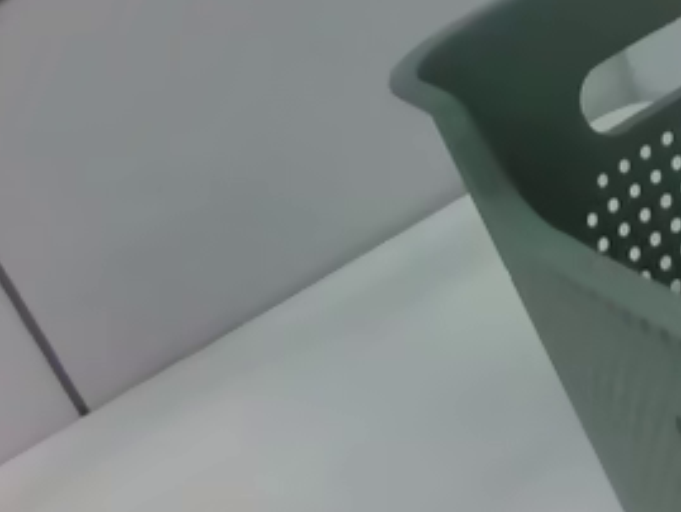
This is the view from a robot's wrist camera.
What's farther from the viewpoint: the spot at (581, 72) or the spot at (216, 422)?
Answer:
It's the spot at (216, 422).
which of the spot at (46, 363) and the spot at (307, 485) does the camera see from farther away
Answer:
My answer is the spot at (46, 363).
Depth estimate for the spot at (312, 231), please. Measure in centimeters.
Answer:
92.2 cm, roughly.
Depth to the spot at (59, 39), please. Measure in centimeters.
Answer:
Approximately 84.9 cm.
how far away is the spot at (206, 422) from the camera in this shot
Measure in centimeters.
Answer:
Roughly 82.5 cm from the viewpoint.
